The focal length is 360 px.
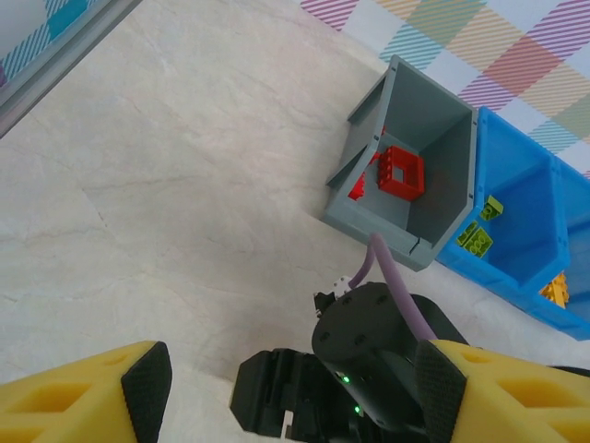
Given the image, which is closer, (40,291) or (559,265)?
(40,291)

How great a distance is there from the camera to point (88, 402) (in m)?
0.061

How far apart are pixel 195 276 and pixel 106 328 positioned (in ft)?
0.318

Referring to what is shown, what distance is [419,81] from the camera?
0.512 m

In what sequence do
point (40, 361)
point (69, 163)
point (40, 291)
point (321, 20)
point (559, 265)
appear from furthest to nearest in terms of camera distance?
point (321, 20) > point (559, 265) > point (69, 163) > point (40, 291) > point (40, 361)

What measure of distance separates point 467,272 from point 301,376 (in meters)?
0.343

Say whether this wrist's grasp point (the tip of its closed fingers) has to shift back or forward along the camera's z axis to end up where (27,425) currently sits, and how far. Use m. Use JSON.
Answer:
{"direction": "back", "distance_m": 0.037}

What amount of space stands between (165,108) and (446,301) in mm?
462

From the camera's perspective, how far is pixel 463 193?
451 mm

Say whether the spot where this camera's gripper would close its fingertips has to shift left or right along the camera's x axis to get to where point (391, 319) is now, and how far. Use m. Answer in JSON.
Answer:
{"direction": "right", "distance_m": 0.049}

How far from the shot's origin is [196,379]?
34.8 centimetres

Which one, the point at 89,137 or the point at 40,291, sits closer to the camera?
the point at 40,291

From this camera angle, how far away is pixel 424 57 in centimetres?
67.1

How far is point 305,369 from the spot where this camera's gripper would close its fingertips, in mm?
193

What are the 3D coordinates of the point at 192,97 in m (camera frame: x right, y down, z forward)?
(-0.129, -0.166, 0.479)

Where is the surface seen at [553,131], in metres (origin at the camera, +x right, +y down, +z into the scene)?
(0.532, -0.184, 0.722)

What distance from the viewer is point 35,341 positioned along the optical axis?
1.017 ft

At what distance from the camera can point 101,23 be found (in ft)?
1.602

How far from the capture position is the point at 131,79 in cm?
45.2

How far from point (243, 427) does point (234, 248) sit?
0.195 metres

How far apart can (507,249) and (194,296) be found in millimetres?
473

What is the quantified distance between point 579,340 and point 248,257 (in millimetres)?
530

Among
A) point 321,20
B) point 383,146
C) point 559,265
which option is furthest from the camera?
point 321,20

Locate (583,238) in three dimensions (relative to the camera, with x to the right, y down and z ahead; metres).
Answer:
(0.508, 0.027, 0.620)

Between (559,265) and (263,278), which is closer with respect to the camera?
(263,278)

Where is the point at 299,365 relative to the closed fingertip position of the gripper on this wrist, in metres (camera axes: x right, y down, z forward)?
(0.006, 0.073, 0.179)

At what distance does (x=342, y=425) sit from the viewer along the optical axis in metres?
0.248
